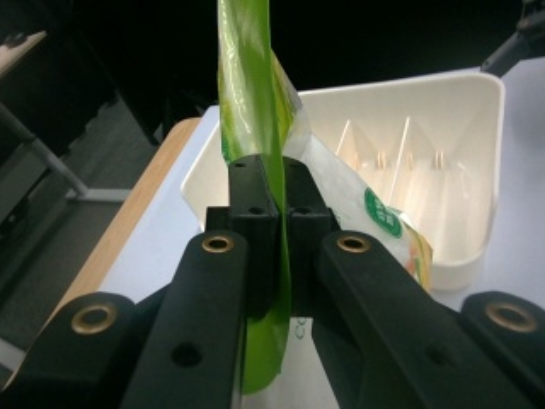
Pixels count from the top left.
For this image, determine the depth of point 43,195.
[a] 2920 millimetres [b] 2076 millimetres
[b] 2076 millimetres
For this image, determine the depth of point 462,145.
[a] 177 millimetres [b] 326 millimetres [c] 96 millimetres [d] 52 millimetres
[b] 326 millimetres
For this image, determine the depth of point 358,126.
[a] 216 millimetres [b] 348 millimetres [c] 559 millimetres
[b] 348 millimetres
